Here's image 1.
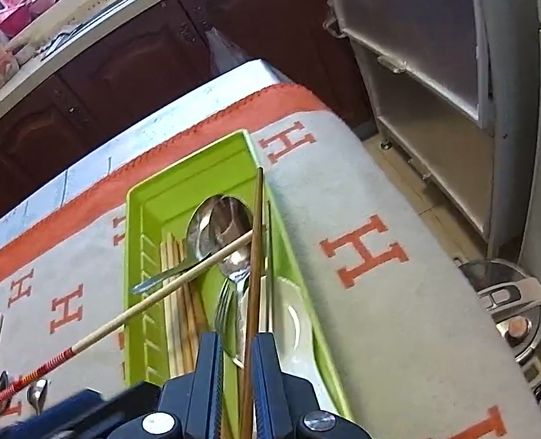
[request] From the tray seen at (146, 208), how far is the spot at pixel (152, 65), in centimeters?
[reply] 76.0 cm.
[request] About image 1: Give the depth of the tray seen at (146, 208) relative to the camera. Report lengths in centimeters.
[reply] 34.5 cm.
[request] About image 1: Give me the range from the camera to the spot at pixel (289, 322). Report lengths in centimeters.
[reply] 23.6 cm.
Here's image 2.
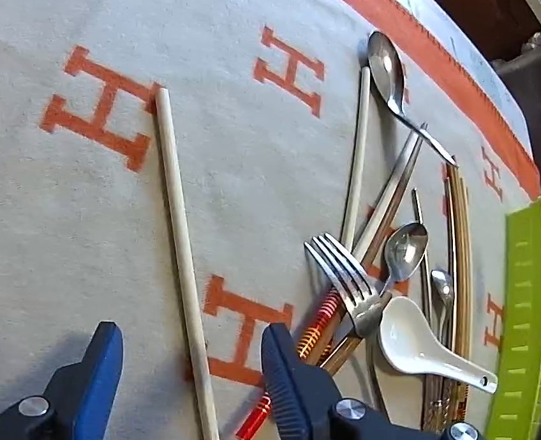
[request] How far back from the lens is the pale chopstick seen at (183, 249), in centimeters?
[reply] 15.3 cm.
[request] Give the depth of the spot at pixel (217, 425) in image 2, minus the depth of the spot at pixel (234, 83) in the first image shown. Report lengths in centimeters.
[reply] -36.2 cm.
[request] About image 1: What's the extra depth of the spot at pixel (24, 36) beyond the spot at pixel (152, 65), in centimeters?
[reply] 24.4 cm.
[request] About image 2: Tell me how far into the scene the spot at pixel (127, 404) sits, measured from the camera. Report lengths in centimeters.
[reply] 12.7 cm.
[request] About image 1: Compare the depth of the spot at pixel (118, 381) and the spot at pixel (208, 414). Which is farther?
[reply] The spot at pixel (118, 381).
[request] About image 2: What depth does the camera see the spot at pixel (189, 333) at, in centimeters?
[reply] 14.7 cm.
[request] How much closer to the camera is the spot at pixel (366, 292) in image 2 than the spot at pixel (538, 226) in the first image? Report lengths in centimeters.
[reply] 41.3 cm.
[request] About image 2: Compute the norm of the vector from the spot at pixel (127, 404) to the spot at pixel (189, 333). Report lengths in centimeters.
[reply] 3.7 cm.
